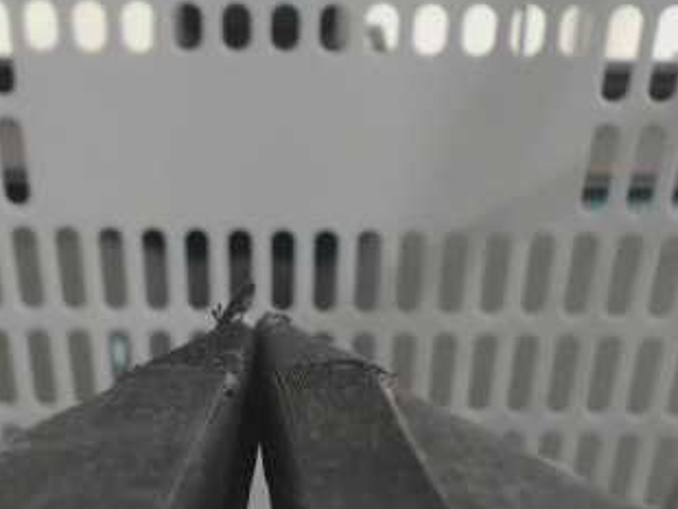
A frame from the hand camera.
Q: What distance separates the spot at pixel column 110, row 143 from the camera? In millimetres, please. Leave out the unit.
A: 494
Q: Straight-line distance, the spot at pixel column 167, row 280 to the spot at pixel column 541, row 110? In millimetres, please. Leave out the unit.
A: 150
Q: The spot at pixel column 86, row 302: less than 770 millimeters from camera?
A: yes
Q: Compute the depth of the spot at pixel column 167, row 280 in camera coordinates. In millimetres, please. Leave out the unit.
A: 520
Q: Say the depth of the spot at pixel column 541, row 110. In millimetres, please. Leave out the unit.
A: 492
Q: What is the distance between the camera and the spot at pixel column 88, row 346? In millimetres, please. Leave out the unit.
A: 532
